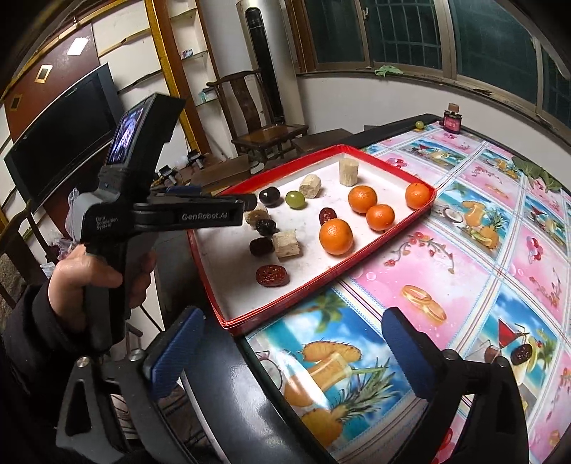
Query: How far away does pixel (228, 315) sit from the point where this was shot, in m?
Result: Approx. 0.20 m.
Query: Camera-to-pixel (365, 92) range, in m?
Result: Approx. 1.30 m.
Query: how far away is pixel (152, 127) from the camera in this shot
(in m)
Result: Approx. 0.11 m.
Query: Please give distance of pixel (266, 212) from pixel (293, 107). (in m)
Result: Approx. 1.92 m.
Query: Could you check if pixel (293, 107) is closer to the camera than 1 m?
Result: Nope.
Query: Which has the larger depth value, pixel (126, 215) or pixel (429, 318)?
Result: Pixel (429, 318).
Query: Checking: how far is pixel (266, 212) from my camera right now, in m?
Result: Approx. 0.27 m.
